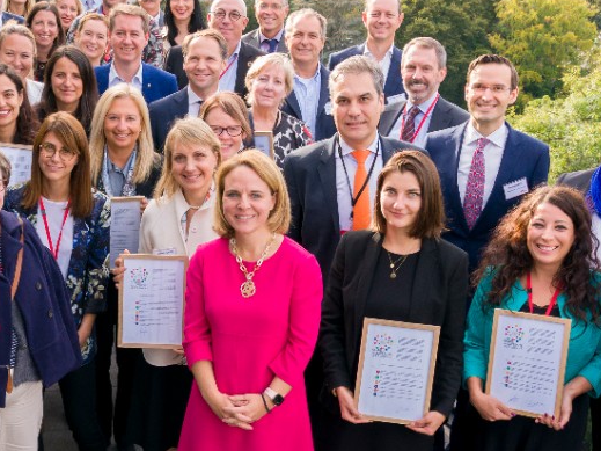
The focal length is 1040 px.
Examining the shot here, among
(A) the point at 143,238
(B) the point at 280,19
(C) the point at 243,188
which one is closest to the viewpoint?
(C) the point at 243,188

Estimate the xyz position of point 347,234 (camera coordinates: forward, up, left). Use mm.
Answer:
(4476, -43, -194)

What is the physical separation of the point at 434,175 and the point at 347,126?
90cm

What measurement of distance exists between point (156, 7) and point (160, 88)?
9.40ft

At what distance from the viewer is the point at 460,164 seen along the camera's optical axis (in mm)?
5376

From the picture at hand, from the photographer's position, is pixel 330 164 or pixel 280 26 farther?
pixel 280 26

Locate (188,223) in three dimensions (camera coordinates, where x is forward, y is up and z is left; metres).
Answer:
(4.70, 0.01, 0.51)

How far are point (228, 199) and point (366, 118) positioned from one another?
121 cm

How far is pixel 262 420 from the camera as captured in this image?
4.15 m

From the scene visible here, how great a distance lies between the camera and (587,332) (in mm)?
4284

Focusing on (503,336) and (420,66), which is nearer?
(503,336)

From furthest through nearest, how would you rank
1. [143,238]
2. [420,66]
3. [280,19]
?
[280,19] → [420,66] → [143,238]

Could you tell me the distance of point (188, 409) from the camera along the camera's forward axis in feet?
14.4

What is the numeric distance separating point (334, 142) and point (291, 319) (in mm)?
1216

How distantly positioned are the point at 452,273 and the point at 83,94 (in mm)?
2461

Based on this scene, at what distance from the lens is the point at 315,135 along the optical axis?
22.3 ft

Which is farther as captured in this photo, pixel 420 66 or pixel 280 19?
pixel 280 19

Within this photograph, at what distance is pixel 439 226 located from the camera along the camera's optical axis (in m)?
4.30

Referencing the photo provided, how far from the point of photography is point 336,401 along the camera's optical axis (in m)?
4.43

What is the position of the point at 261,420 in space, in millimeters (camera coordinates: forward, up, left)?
(4150, -783, 156)

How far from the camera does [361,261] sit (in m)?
4.36

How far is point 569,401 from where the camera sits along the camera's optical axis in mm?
4249

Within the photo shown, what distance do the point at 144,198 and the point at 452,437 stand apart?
1871 mm
